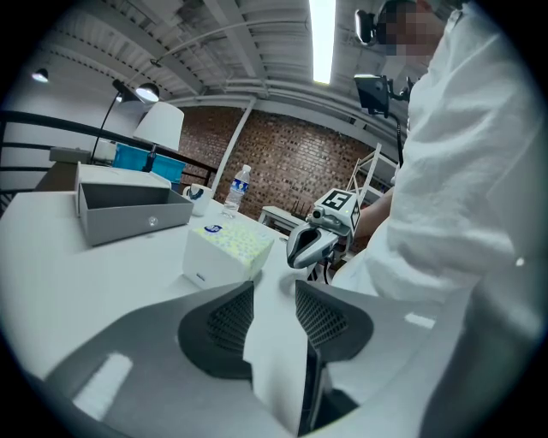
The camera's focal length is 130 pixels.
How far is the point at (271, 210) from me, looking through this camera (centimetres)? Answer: 151.9 centimetres.
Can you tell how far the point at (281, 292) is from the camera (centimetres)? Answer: 21.3 centimetres.
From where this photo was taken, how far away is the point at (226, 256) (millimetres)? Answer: 134 millimetres.
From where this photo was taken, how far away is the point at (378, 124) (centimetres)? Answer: 142.2 centimetres.
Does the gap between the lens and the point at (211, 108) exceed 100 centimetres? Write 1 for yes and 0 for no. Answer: 1
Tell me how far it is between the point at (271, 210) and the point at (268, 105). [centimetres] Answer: 213.7 centimetres.
